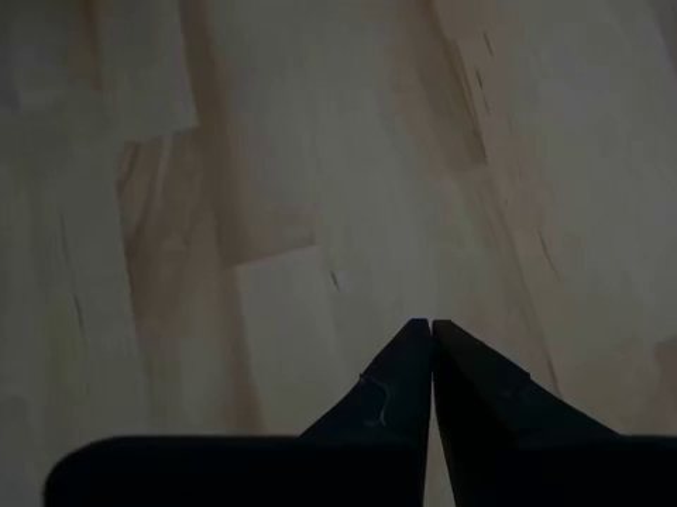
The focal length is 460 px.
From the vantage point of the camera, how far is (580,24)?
9.02 inches

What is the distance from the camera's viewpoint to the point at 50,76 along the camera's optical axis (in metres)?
0.26

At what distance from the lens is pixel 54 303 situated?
0.23 m

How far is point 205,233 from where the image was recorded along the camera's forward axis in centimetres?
23.0

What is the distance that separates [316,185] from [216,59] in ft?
0.30

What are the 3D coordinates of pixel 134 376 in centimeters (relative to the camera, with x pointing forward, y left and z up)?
(21.9, 9.2, -5.7)

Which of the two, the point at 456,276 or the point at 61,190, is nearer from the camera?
the point at 456,276

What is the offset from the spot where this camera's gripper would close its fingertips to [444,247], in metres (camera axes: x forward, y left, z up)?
(0.105, -0.028, 0.022)

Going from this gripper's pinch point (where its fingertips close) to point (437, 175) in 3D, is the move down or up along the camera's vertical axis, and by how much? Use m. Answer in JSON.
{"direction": "up", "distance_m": 0.058}

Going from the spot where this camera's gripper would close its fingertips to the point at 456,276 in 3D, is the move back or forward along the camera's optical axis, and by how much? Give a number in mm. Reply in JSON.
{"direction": "forward", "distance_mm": 101}

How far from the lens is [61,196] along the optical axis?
24.5 cm

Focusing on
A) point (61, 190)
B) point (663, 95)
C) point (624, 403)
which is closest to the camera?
point (624, 403)

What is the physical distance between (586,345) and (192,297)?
0.18 meters

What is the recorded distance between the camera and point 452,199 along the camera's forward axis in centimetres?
21.7

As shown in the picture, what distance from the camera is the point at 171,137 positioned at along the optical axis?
0.24 metres

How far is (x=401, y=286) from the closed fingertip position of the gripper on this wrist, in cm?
10.4

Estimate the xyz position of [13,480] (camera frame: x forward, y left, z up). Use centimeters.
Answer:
(21.6, 14.2, -10.0)

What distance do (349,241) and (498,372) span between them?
0.15 meters

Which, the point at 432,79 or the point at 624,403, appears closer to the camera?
the point at 624,403

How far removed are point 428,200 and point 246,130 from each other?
10.0cm

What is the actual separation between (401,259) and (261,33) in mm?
146

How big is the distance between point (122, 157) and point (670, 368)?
28.2 cm

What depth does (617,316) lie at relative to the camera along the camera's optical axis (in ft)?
0.64

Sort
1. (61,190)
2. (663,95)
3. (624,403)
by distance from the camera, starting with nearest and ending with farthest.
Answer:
(624,403) → (663,95) → (61,190)

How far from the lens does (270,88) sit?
0.24 m

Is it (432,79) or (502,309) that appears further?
(432,79)

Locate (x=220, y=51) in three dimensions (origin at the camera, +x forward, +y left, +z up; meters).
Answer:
(0.252, 0.062, 0.108)
